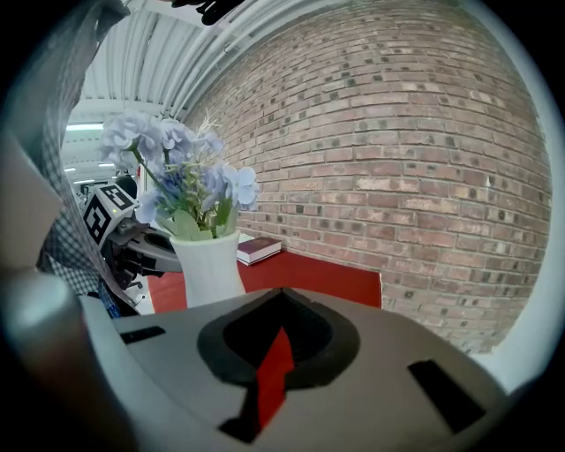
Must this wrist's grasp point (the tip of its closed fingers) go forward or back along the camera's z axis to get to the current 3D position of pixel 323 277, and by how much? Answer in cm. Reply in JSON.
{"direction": "forward", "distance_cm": 35.4}

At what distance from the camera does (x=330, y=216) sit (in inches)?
21.54

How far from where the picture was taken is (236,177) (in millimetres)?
119

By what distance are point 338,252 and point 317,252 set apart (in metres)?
0.10

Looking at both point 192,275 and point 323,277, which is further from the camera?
point 323,277

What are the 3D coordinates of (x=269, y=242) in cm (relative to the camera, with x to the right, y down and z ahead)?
(-5.9, 8.8, 66.8)

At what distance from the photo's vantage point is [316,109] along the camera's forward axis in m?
0.49

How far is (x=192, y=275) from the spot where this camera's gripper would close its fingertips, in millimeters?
85

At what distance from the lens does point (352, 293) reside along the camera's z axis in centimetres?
36.3

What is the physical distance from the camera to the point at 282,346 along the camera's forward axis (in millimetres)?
216

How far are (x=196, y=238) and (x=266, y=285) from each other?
0.37 meters

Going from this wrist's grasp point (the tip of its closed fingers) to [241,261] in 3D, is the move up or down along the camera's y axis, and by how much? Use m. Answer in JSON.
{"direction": "down", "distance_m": 0.109}

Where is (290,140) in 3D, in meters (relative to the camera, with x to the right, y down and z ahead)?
(0.047, -0.417, 0.597)

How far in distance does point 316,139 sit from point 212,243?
60.9 centimetres

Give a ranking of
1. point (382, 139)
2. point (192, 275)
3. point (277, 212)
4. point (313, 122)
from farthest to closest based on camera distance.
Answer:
point (277, 212) → point (313, 122) → point (382, 139) → point (192, 275)

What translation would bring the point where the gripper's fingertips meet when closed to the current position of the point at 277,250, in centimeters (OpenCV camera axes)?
(-1.3, 7.7, 56.7)

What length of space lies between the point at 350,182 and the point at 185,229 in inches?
21.31

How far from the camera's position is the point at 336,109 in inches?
17.31

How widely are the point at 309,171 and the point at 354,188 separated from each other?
211mm

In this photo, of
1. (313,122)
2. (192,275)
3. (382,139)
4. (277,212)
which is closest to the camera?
(192,275)

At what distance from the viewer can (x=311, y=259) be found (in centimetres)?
60.8

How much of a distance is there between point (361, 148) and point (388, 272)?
1.608 ft

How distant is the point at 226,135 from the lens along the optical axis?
2.990 feet

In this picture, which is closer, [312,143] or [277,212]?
[312,143]

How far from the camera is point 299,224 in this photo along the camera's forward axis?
2.113 ft

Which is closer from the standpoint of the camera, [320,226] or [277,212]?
[320,226]

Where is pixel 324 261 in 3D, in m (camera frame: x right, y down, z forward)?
(0.196, 0.168, 0.581)
